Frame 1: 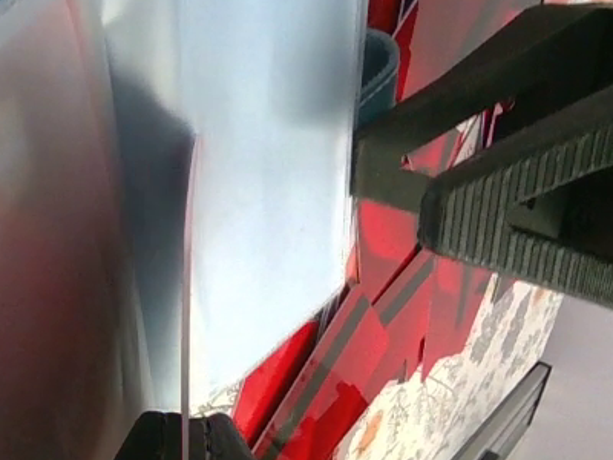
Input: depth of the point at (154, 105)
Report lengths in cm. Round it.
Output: 11
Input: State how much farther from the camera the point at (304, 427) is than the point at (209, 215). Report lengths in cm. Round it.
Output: 10
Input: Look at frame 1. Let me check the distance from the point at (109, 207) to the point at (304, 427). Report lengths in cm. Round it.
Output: 13
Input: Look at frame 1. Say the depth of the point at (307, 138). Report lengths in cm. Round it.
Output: 14
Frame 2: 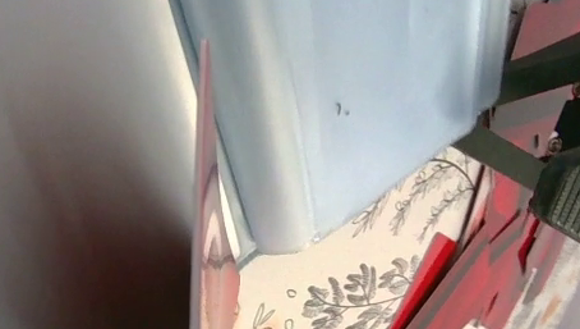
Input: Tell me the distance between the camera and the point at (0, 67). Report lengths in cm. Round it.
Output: 7
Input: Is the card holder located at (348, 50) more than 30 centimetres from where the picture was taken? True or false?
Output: False.
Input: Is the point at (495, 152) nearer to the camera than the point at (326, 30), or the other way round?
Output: point at (326, 30)
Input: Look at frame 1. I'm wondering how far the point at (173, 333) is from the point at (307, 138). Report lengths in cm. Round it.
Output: 5
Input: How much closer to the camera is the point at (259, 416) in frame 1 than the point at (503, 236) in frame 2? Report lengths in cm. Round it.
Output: 9
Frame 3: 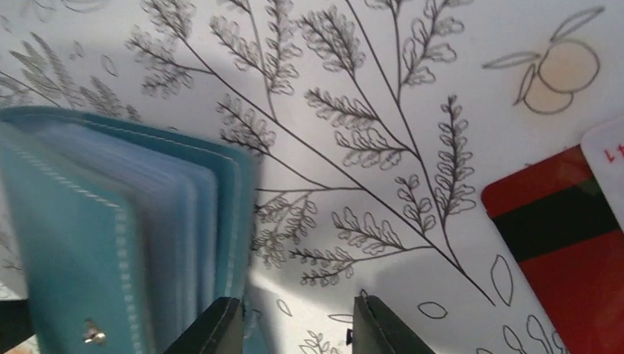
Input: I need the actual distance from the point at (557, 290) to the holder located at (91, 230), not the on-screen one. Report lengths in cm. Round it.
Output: 11
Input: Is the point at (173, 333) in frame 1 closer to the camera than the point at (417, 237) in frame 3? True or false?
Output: False.
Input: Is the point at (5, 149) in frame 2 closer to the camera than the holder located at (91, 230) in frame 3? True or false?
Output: True.
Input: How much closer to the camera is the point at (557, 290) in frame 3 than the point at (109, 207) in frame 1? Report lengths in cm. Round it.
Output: 3
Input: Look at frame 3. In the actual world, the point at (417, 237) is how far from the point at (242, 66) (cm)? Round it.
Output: 6
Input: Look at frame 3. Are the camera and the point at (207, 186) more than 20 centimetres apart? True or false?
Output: False.
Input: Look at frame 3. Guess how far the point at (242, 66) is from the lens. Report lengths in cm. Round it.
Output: 10
